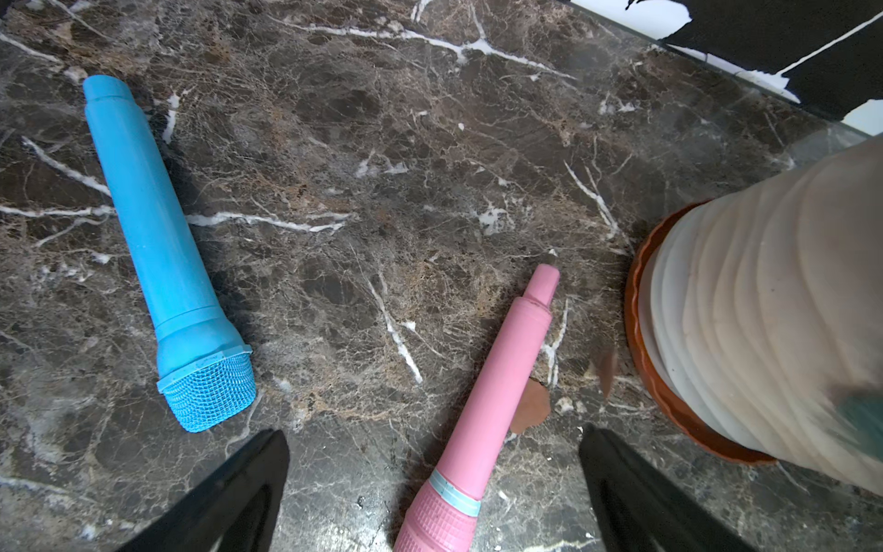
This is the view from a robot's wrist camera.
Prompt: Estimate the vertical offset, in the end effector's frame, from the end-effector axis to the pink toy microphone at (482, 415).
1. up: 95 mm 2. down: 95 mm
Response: 2.

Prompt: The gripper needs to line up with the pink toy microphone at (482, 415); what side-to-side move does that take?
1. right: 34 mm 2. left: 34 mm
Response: 1.

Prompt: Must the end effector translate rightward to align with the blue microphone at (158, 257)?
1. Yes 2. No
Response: 2.

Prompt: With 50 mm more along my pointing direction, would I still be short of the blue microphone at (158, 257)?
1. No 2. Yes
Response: 2.

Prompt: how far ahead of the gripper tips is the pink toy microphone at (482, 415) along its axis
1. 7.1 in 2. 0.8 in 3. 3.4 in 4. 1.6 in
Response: 3.

